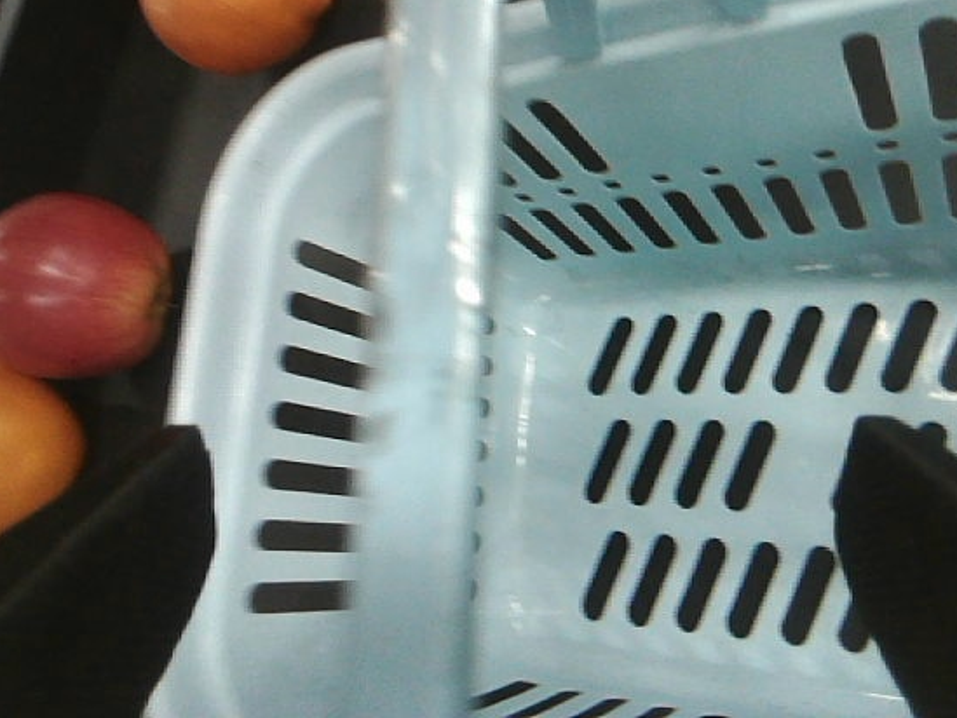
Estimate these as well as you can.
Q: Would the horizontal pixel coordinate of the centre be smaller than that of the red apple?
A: No.
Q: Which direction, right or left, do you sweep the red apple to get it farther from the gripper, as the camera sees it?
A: Left.
